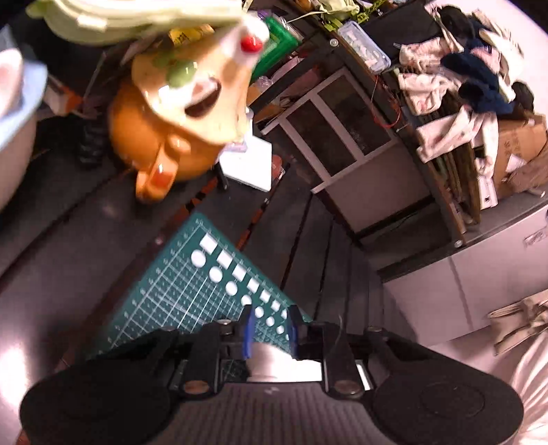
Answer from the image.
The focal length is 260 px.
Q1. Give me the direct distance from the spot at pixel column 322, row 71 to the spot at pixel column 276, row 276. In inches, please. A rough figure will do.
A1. About 46 in.

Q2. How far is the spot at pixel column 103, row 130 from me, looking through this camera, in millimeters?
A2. About 147 mm.

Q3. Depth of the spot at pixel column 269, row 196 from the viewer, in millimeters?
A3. About 314 mm.

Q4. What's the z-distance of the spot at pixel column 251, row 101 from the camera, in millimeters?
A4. About 1049 mm.

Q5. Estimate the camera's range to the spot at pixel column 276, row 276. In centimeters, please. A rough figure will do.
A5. About 26 cm.

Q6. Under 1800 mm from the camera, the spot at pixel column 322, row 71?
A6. Yes.

